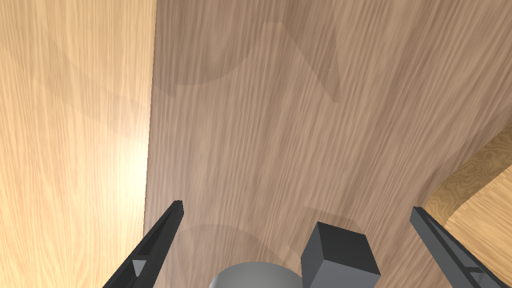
Query: How far does the TCP still need to travel forward to reach the level of the block?
Result: 3.6 cm ahead.
Query: How should I move, left or right, to get my gripper in line with the block?
Result: I'd say right.
Query: Is the spot at pixel x=251, y=158 positioned to the left or right of the gripper in this frame?
Result: Left, as far as I can tell.
Query: How do I reposition the tool tip sideways and up or down so it's aimed at the spot at pixel x=227, y=29?
Result: 3.4 cm to the left and 6.1 cm up should do it.
Query: In the wrist cam, what up/down offset separates the end effector's pointing axis from the block?
Result: The block is 6.2 cm down.
Query: In which direction and by how much should the end effector translate sideways to align with the spot at pixel x=241, y=191?
Result: Best guess: 2.8 cm to the left.
